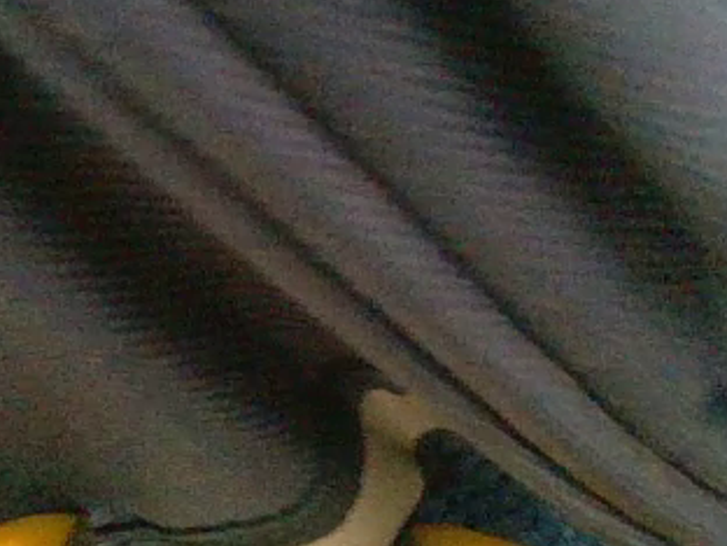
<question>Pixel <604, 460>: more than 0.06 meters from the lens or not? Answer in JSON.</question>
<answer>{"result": true}</answer>
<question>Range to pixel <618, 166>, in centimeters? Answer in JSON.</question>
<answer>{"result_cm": 7.0}</answer>
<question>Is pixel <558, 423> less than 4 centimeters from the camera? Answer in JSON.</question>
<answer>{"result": false}</answer>
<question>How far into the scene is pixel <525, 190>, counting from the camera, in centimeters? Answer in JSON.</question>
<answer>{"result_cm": 6.8}</answer>
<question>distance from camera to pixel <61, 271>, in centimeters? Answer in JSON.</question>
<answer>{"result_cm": 6.9}</answer>
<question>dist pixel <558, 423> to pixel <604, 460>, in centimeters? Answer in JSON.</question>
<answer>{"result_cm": 0.6}</answer>
